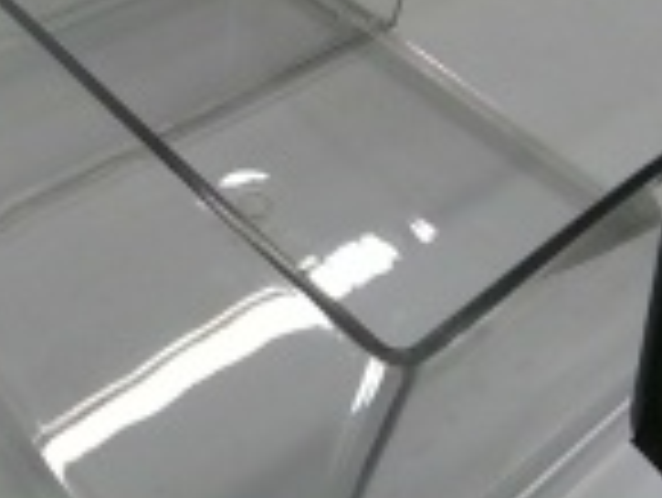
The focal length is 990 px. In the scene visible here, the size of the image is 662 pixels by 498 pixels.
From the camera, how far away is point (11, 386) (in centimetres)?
17.8

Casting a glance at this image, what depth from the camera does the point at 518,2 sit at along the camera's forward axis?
0.945 ft

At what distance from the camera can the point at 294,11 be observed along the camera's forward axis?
268 mm

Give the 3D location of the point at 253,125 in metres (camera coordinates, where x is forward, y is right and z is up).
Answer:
(0.236, -0.019, 0.029)

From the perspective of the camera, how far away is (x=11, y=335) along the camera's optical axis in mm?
185

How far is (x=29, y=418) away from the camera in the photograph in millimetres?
175

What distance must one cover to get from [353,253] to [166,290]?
0.135 feet

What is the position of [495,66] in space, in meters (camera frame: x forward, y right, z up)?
(0.267, 0.041, 0.048)

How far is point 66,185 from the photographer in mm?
213

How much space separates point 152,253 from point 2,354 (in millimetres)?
39

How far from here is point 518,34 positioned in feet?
0.911

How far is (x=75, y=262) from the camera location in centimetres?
19.9

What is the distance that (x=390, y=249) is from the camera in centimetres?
21.7

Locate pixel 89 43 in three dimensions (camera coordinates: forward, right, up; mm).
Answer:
(246, -62, 53)
